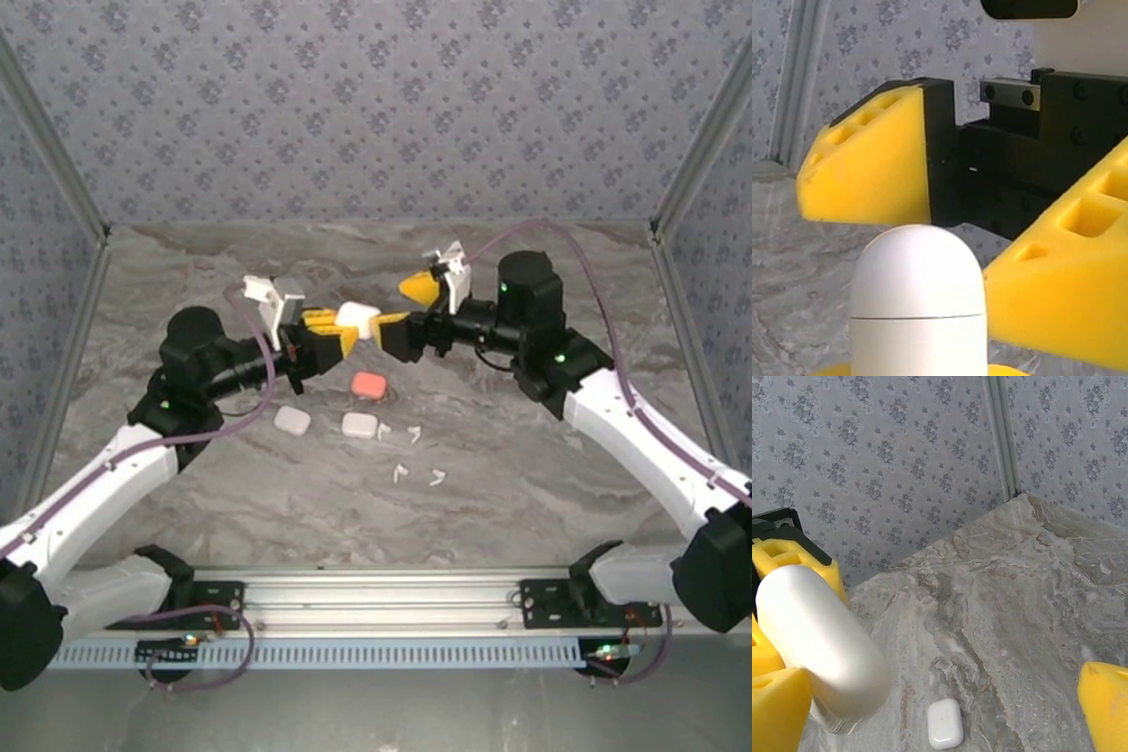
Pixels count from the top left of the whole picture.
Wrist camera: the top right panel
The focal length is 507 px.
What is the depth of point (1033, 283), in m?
0.102
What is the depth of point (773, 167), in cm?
85.0
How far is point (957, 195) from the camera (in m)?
0.217
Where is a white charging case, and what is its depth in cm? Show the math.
Location: (918, 355)
Edge pixels: (851, 368), (986, 365)
Size in pixels = √((986 - 851)² + (368 - 365)²) = 135 px
Actual size ≈ 2.0 cm
Distance from the camera = focal length · actual size / size in pixels = 507 · 2.0 / 135 = 7.5 cm
